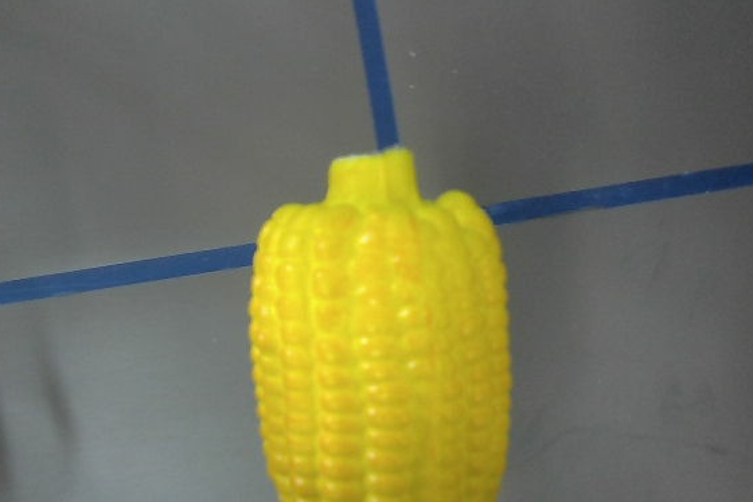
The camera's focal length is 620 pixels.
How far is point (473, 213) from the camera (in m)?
0.12
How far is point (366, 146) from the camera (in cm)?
27.3
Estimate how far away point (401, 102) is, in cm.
27.1
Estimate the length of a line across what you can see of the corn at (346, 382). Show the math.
True size ≈ 4.9 cm
Endpoints: (255, 387), (509, 375)
Size in the image = √((509 − 255)² + (387 − 375)²) = 254 px
